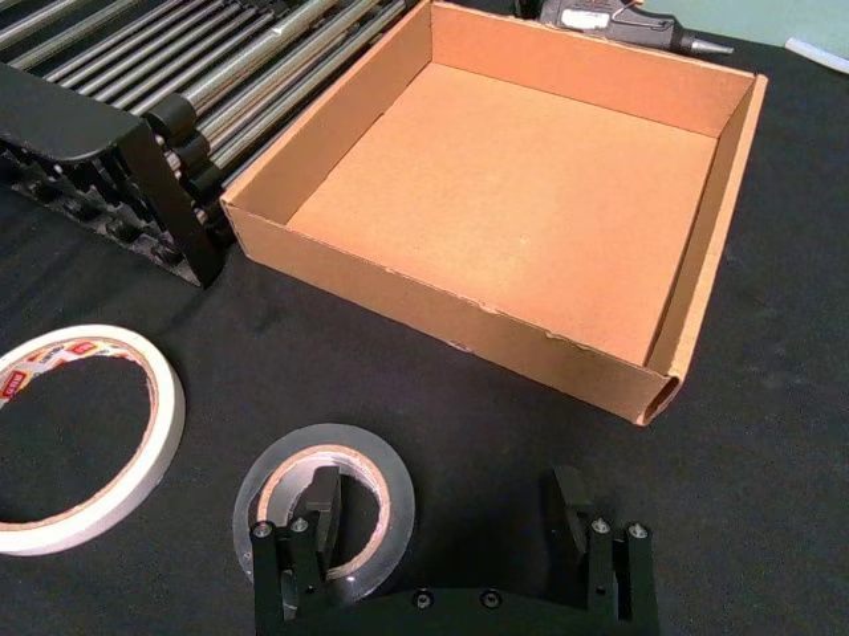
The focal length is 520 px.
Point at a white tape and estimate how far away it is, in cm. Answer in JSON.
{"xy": [158, 399], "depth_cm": 20.6}
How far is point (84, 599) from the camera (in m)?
0.175
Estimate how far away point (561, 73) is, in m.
0.315
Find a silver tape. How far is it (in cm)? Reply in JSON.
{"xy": [386, 482], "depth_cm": 18.5}
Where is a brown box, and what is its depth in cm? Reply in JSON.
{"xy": [438, 298], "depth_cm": 20.4}
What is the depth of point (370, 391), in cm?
21.7
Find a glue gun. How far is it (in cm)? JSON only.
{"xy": [625, 20], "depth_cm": 32.8}
